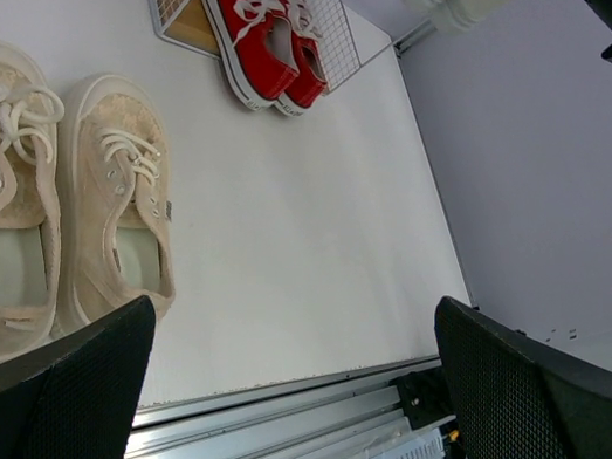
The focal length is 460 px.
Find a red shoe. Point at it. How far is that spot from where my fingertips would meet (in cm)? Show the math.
Where the fingertips would meet: pixel (293, 306), depth ≈ 14.9 cm
Red shoe: pixel (245, 9), depth ≈ 55.5 cm
Forward = object depth - fingertip depth = 55.5 - 14.9 = 40.6 cm
Right of the fingertips ≈ -6.9 cm
Down from the fingertips ≈ -30.9 cm
Total distance = √(forward² + right² + down²) = √(40.6² + (-6.9)² + (-30.9)²) = 51.5 cm
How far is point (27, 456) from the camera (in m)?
0.08
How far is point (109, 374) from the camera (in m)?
0.11
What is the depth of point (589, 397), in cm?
7.1
